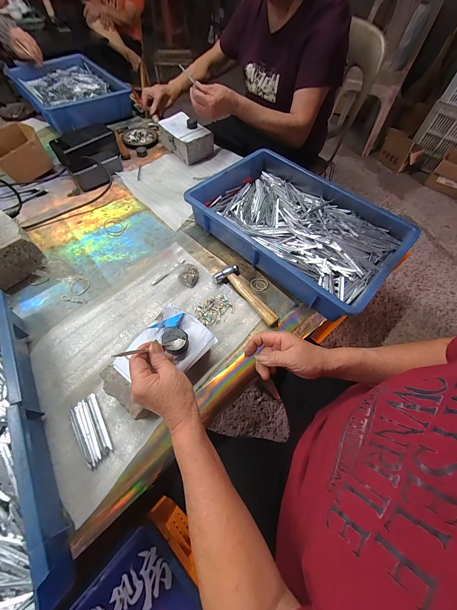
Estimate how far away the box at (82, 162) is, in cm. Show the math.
Opposite edges: (58, 160), (115, 136)
Real size across the view ≈ 17.1 cm
Size in pixels = √((115 − 58)² + (160 − 136)²) = 62 px
Focal length ≈ 230 px
Depth = focal length × real size / size in pixels = 230 × 17.1 / 62 = 63.4 cm
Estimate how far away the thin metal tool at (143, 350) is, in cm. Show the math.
Opposite edges: (111, 356), (172, 351)
Real size across the view ≈ 8.1 cm
Size in pixels = √((172 − 111)² + (356 − 351)²) = 61 px
Depth = focal length × real size / size in pixels = 230 × 8.1 / 61 = 30.5 cm
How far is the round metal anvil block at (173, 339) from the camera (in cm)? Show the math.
Opposite edges: (174, 327), (174, 355)
Real size across the view ≈ 4.6 cm
Size in pixels = 355 − 327 = 28 px
Depth = focal length × real size / size in pixels = 230 × 4.6 / 28 = 37.8 cm
